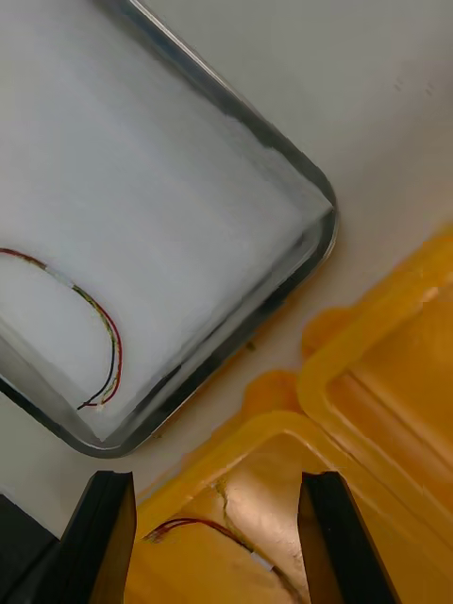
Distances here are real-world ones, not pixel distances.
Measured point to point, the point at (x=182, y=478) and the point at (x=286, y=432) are 7.3 centimeters apart.
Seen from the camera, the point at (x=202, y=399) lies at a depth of 28.6 centimeters.
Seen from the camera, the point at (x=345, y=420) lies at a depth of 19.9 centimeters.
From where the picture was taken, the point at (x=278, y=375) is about 27.0 centimeters away.
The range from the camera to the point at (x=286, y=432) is 20.7 centimeters.
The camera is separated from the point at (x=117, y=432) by 28.1 centimeters.
